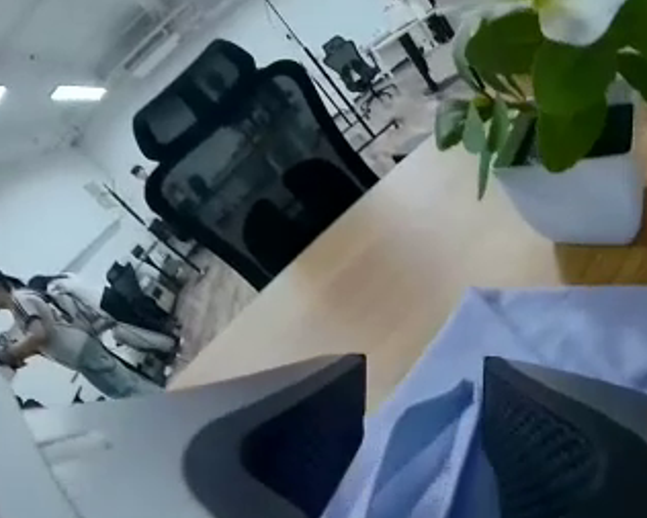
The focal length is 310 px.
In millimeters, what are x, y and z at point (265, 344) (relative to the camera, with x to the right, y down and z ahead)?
(-61, 88, 332)

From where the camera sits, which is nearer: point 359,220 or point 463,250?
point 463,250

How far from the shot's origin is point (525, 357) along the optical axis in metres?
0.122

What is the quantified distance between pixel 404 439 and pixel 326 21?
580.5 cm

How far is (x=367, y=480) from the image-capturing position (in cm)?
13.5

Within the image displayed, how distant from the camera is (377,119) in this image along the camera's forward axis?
11.716 feet

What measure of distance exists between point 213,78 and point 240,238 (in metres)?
0.419

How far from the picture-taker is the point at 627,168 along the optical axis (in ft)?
0.253

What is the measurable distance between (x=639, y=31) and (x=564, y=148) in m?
0.046

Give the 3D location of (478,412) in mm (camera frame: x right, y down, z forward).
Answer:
(63, 71, 121)

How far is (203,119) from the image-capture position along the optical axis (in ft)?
2.548

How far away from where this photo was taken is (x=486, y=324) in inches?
5.94

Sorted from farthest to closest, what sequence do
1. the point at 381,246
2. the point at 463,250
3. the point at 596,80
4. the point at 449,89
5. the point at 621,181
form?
the point at 449,89, the point at 381,246, the point at 463,250, the point at 621,181, the point at 596,80

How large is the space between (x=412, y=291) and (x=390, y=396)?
0.255 feet

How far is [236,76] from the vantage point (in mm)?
751

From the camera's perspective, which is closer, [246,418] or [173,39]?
[246,418]

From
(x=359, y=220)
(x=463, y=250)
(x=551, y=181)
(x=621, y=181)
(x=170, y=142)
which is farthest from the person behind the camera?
(x=170, y=142)

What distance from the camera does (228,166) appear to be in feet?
2.656

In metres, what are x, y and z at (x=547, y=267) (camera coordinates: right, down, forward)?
(0.125, 0.009, 0.146)

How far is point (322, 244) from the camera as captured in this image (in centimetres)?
38.4

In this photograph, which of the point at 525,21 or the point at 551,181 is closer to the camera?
the point at 525,21

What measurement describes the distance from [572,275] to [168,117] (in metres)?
0.907

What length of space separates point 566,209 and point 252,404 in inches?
5.74
